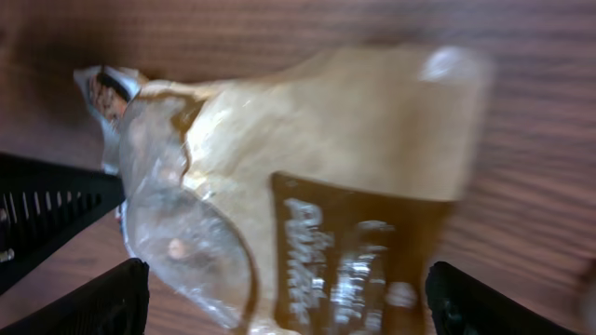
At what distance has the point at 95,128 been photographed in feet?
0.710

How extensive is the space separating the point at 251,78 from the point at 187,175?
0.068m

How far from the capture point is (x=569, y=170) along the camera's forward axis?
0.137 m

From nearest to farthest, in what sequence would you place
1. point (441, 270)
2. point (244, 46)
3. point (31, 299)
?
point (441, 270), point (244, 46), point (31, 299)

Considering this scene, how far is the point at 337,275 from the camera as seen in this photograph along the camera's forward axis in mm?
176

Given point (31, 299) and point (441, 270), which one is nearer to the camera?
point (441, 270)

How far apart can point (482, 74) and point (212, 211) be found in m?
0.158

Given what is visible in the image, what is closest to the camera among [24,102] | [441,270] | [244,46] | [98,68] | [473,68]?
[441,270]

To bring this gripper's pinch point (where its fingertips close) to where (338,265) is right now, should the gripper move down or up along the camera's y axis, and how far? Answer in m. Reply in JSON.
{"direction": "down", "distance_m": 0.023}

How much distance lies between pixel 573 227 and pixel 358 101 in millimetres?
119

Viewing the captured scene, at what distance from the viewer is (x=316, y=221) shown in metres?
0.173

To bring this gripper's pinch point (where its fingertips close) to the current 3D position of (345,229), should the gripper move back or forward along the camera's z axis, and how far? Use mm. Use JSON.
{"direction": "forward", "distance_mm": 75}

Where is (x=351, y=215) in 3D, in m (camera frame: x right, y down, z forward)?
(0.031, 0.027, 0.168)

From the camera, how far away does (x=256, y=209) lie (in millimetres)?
180

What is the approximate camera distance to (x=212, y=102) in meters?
0.177

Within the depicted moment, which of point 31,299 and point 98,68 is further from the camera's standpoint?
point 31,299

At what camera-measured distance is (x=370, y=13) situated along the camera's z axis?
0.142m

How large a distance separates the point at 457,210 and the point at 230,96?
138mm

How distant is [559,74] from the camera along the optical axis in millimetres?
128

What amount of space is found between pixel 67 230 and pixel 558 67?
0.835 feet

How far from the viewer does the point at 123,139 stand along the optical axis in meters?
0.199

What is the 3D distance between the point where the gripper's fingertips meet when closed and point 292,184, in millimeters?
82

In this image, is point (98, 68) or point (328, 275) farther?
point (98, 68)

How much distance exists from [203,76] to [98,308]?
0.460ft

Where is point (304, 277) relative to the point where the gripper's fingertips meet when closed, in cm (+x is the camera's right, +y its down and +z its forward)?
(0.6, 3.2, 8.6)

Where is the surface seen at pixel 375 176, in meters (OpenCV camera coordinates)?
(0.042, 0.005, 0.159)

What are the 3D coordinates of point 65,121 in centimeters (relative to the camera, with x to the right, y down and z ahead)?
(-17.1, -3.3, 22.3)
